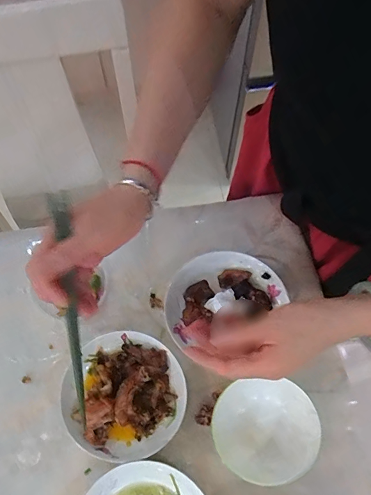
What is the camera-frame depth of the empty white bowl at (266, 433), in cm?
47.7
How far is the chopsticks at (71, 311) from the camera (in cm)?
36.3
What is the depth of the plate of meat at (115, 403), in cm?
51.2
